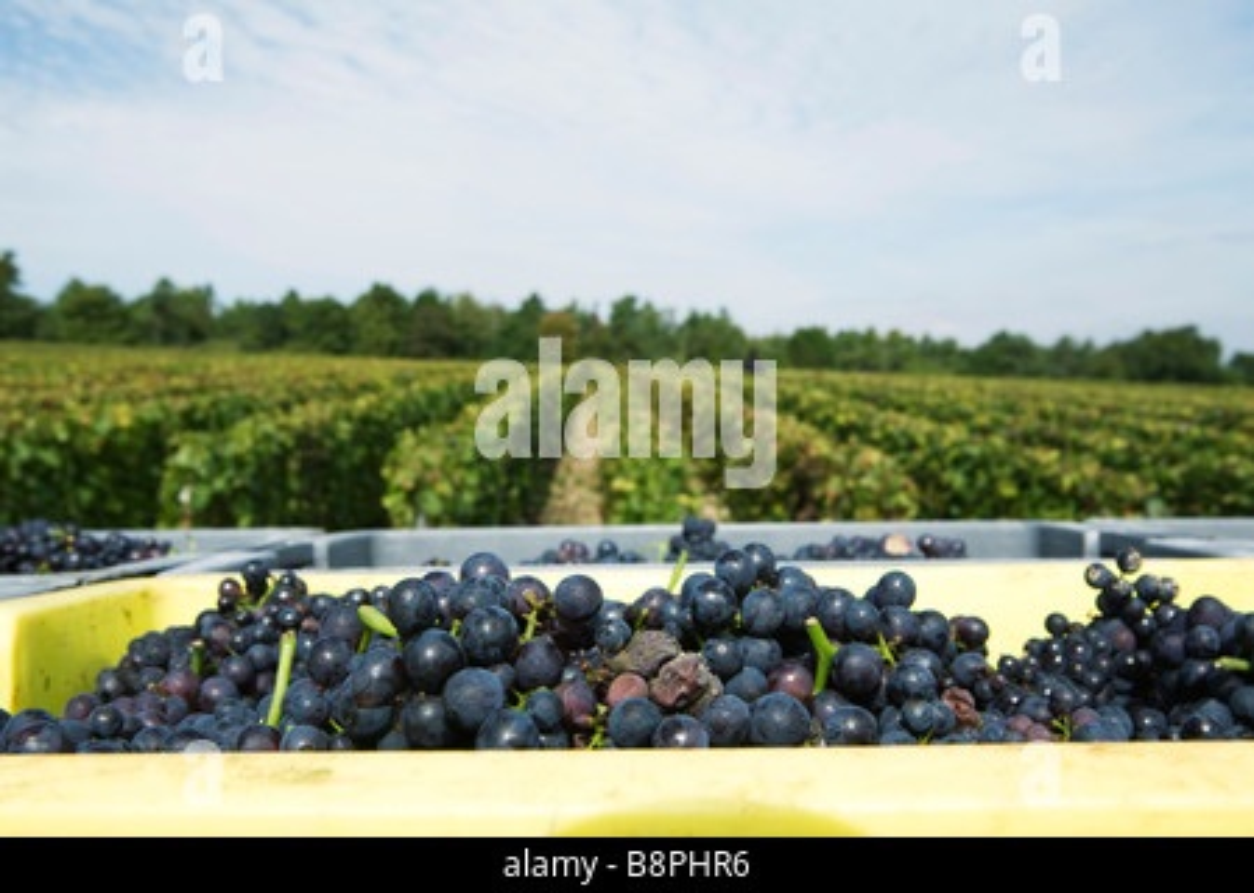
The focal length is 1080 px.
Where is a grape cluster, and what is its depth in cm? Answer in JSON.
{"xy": [881, 548], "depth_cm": 74.0}
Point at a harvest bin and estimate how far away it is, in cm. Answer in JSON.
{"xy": [660, 539], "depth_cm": 77.0}
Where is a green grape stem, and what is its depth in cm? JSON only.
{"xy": [283, 676], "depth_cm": 40.3}
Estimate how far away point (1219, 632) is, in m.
0.447
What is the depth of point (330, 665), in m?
0.409
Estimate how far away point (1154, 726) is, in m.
0.441
